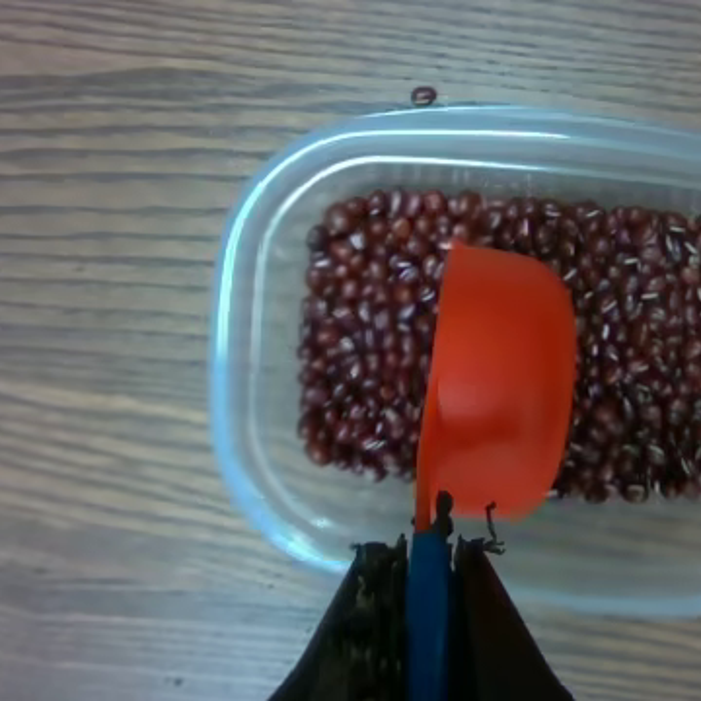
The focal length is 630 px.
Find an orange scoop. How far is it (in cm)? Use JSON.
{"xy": [507, 337], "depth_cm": 12.2}
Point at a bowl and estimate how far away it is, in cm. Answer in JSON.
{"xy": [657, 557], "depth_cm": 23.2}
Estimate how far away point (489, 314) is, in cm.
12.4
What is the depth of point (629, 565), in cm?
23.3
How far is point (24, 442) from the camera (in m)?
0.24
